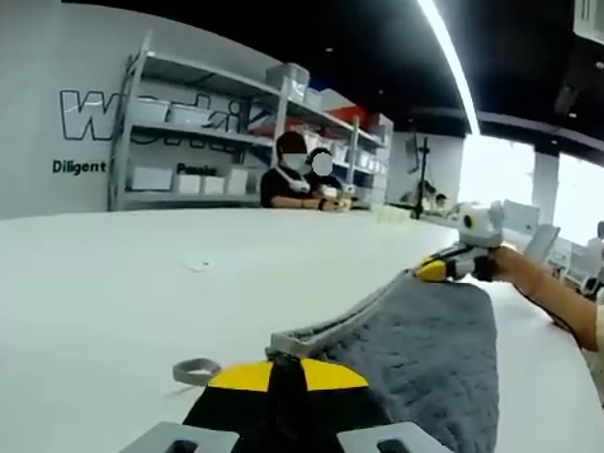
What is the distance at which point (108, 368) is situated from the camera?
14.2 centimetres

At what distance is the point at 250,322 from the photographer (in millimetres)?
259

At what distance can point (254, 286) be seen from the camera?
0.358 meters

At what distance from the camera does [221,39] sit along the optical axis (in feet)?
8.267

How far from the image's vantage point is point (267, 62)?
311.4 cm

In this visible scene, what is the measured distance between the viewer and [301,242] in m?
0.664

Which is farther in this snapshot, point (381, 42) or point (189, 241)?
point (381, 42)

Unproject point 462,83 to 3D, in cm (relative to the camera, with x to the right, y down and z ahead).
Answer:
(213.3, -190.7, 272.4)

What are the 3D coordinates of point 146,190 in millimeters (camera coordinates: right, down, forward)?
(-1318, -322, 2020)

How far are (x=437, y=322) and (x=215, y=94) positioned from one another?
3068 mm

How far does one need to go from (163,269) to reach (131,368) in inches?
8.75

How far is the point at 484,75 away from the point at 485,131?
232.8 centimetres

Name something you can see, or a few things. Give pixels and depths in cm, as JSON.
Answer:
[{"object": "seated person", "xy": [292, 179], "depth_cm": 180.7}, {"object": "white table", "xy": [64, 306], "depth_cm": 19.5}]

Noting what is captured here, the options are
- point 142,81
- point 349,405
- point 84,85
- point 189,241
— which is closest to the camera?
point 349,405

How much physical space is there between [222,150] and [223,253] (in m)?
2.662

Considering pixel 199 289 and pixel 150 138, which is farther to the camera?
pixel 150 138

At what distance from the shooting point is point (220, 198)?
2.458m

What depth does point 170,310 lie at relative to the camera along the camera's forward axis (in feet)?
0.829
